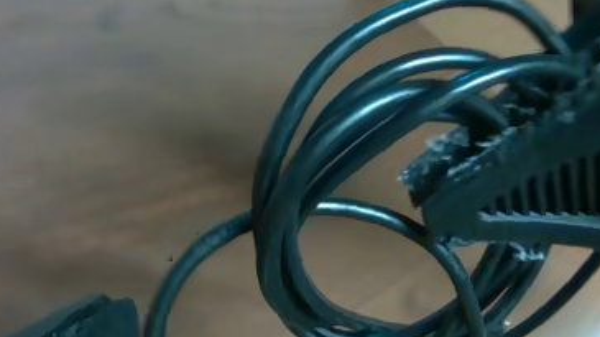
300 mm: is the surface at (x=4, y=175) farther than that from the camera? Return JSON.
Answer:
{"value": true}
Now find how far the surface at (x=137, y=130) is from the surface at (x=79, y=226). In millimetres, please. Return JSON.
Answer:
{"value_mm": 122}
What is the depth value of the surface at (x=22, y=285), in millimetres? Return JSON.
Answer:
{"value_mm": 428}
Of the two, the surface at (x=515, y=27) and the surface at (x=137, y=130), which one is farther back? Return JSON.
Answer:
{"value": "surface at (x=515, y=27)"}
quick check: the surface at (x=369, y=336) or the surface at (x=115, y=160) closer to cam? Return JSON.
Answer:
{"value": "surface at (x=369, y=336)"}
